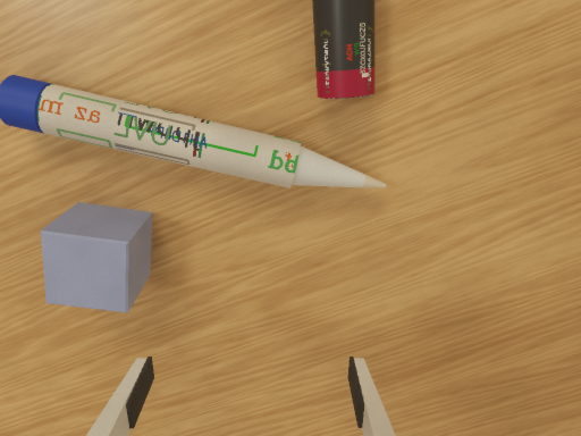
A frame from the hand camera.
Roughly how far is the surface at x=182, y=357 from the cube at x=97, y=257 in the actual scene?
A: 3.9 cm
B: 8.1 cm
B
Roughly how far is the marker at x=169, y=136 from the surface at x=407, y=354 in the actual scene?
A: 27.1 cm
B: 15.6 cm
B
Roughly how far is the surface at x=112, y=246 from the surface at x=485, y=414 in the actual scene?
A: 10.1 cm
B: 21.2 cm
B
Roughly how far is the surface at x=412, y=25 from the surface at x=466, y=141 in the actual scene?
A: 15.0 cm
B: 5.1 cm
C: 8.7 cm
B
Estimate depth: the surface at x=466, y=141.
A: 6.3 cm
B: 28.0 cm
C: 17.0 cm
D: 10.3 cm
C
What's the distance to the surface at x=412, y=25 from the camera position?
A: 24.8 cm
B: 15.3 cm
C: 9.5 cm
B
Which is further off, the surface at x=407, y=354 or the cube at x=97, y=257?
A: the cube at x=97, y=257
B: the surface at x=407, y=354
B
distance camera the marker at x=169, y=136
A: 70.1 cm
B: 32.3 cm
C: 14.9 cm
C
